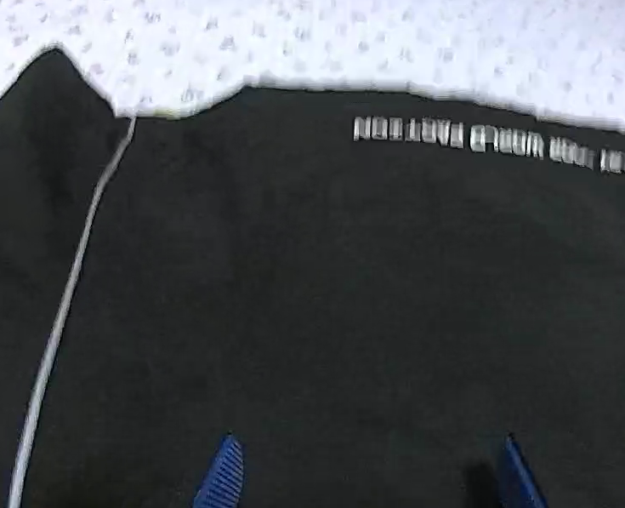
Compare the point at (405, 138) with the point at (307, 324): which one is closer to the camera? That's the point at (307, 324).
If you measured straight from the point at (265, 103) to the point at (405, 138) with a ruler, what would you get? It's about 6.7 cm.
If you stretched a string from the point at (84, 141) straight to the point at (21, 381), how long would it be? 12.0 cm or so.
How far is the point at (265, 103) from where the picture was taken? About 23.9 cm.
Compute the norm of the vector from the point at (307, 324) to the point at (342, 333). approx 1.1 cm
Camera distance of the point at (176, 423)? That's 14.0 cm.
